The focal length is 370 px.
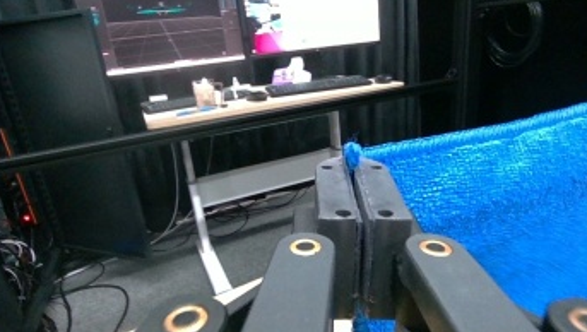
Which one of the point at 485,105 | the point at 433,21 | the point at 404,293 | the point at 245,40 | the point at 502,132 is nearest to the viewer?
the point at 404,293

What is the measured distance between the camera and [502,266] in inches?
6.57

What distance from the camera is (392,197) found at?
0.088 metres

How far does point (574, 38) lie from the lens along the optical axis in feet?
3.861

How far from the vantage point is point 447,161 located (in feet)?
0.461

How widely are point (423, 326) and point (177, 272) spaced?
5.885ft

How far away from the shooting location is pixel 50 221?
5.766ft

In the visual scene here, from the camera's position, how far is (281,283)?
0.062 meters

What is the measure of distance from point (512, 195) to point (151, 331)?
0.158m

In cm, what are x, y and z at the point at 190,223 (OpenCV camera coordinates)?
(-57.1, 32.1, 210.6)

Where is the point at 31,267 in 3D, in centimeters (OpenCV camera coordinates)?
(-105.9, 41.3, 154.6)

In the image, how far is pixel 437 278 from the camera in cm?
6.1

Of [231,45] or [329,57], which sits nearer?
[231,45]

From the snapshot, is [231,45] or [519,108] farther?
[231,45]

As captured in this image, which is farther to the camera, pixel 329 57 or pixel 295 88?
pixel 329 57

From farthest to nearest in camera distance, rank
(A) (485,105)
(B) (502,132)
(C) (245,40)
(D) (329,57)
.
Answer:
(D) (329,57)
(C) (245,40)
(A) (485,105)
(B) (502,132)

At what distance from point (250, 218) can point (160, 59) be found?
100.9 cm

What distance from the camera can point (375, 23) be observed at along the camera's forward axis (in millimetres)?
1734

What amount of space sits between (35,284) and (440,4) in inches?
75.97

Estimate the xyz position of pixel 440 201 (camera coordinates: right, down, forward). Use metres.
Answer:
(0.057, 0.014, 0.142)

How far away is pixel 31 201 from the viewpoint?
1.715 metres

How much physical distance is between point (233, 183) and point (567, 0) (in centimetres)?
147.6

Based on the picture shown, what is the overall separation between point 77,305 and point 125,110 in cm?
89.6
